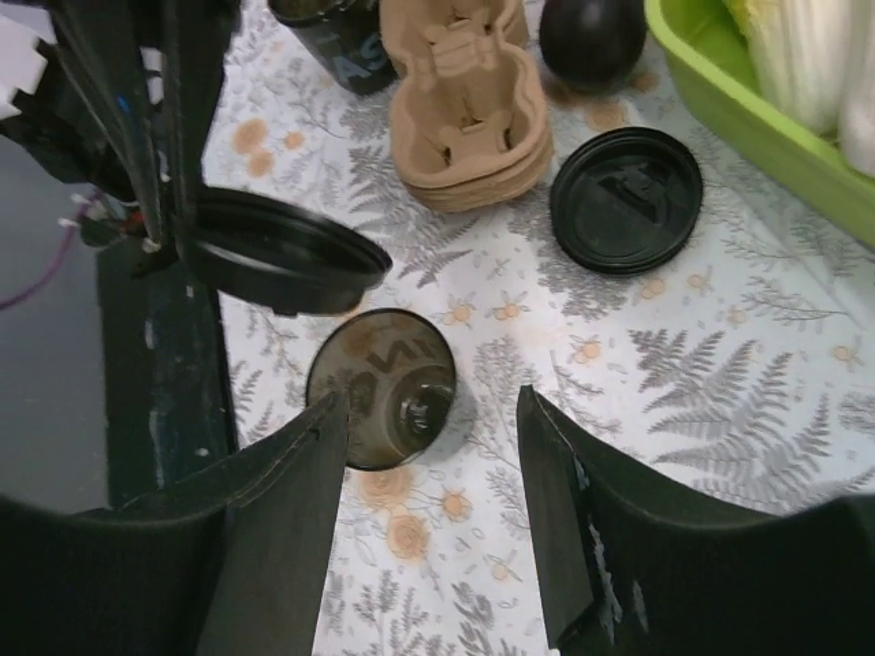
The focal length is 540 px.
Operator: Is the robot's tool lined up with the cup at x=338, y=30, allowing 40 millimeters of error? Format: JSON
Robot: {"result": false}
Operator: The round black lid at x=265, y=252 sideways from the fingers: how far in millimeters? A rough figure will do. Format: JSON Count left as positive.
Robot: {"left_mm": 60}
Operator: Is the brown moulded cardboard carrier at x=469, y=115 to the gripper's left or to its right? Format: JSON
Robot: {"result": "right"}
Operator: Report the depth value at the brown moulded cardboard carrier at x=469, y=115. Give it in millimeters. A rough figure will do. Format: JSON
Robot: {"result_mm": 400}
